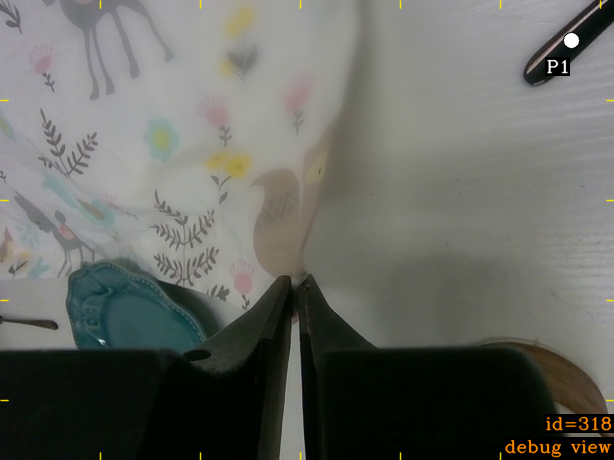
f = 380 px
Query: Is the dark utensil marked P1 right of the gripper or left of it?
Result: I'm going with right.
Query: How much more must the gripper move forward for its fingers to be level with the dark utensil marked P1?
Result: About 5.4 cm, forward only.
